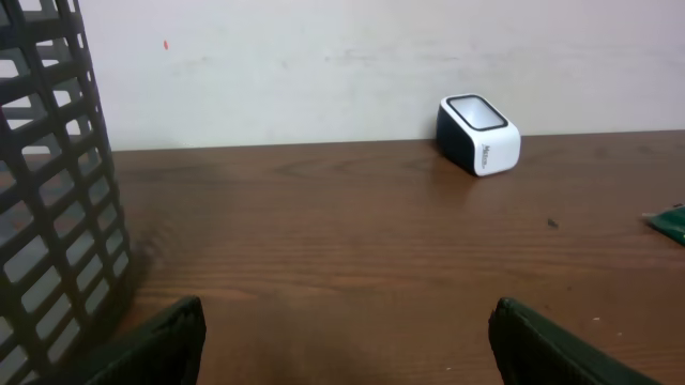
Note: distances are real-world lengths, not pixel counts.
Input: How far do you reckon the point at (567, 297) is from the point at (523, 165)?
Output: About 11.0 in
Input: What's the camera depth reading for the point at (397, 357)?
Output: About 10.4 in
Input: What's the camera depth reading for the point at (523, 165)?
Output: About 21.4 in
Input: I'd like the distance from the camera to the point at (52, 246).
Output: About 8.0 in
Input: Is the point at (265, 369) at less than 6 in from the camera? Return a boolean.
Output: False
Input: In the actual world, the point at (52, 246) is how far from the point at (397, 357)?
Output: About 9.5 in
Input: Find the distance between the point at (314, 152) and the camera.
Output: About 22.9 in
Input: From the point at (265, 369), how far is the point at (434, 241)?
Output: About 8.5 in
